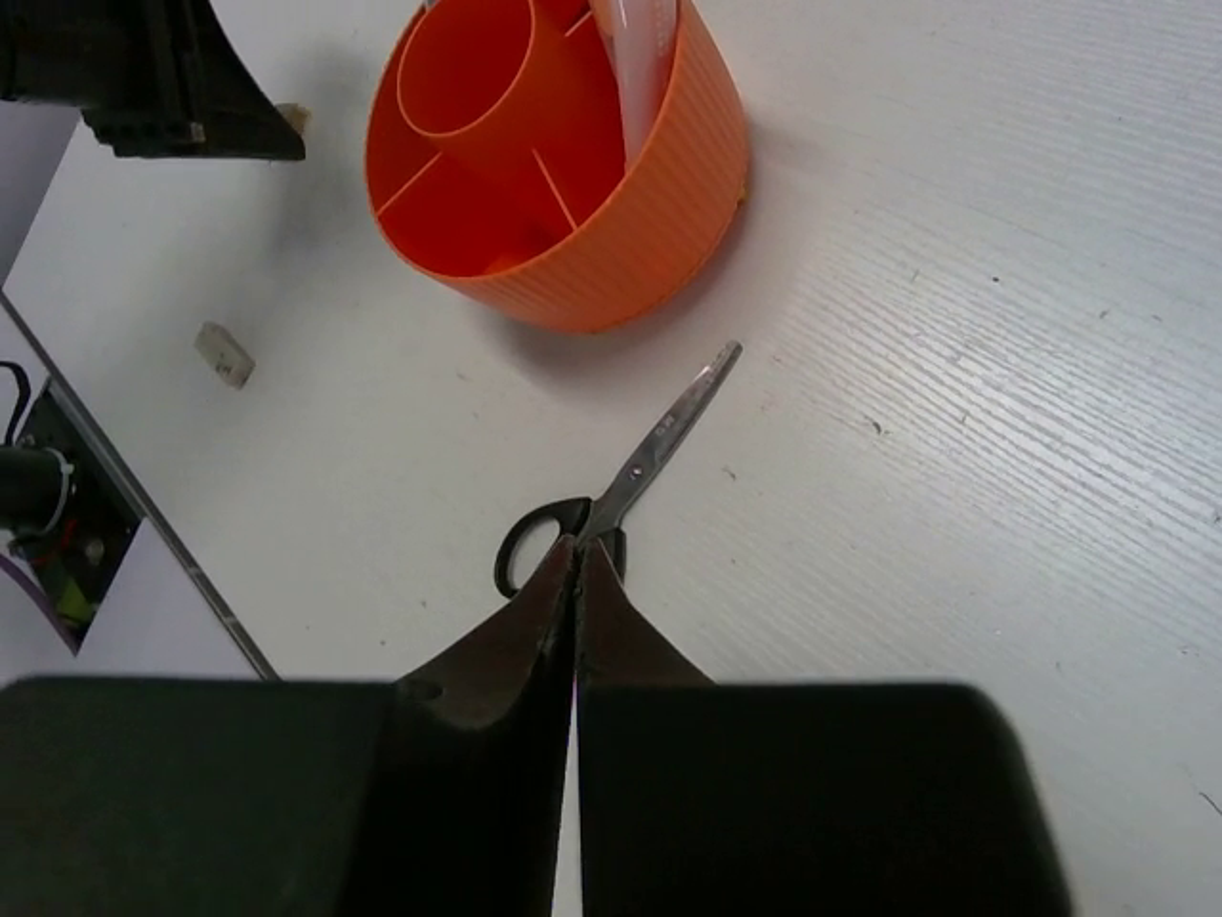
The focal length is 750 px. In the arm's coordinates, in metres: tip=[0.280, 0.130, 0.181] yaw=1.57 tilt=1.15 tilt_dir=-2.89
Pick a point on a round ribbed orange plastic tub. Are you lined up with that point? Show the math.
Round ribbed orange plastic tub: pixel (503, 191)
Going straight down, the gripper lands at: (804, 588)
Offset right in the image: about -0.089 m
Offset up in the image: about 0.152 m
Image right, in the arm's axes = (cos(yaw), sin(yaw)) = (cos(1.57), sin(1.57)) = (0.001, 1.000)
Image up, in the arm's axes = (-sin(yaw), cos(yaw)) = (-1.000, 0.001)
Move = offset right * image right + offset up * image up = -0.089 * (0.001, 1.000) + 0.152 * (-1.000, 0.001) = (-0.152, -0.089) m
Target = tip + move = (0.280, 0.130) + (-0.152, -0.089) = (0.128, 0.041) m
Length of the move = sqrt((-0.152)^2 + (-0.089)^2) = 0.176 m
Lined up (within 0.02 m)? 0.176 >= 0.02, so no
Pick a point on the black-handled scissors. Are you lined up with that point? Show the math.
Black-handled scissors: pixel (592, 520)
Going straight down, the gripper lands at: (804, 588)
Offset right in the image: about -0.095 m
Offset up in the image: about 0.032 m
Image right, in the arm's axes = (cos(yaw), sin(yaw)) = (cos(1.57), sin(1.57)) = (0.001, 1.000)
Image up, in the arm's axes = (-sin(yaw), cos(yaw)) = (-1.000, 0.001)
Move = offset right * image right + offset up * image up = -0.095 * (0.001, 1.000) + 0.032 * (-1.000, 0.001) = (-0.032, -0.095) m
Target = tip + move = (0.280, 0.130) + (-0.032, -0.095) = (0.248, 0.035) m
Length of the move = sqrt((-0.032)^2 + (-0.095)^2) = 0.100 m
Lined up (within 0.02 m)? 0.100 >= 0.02, so no
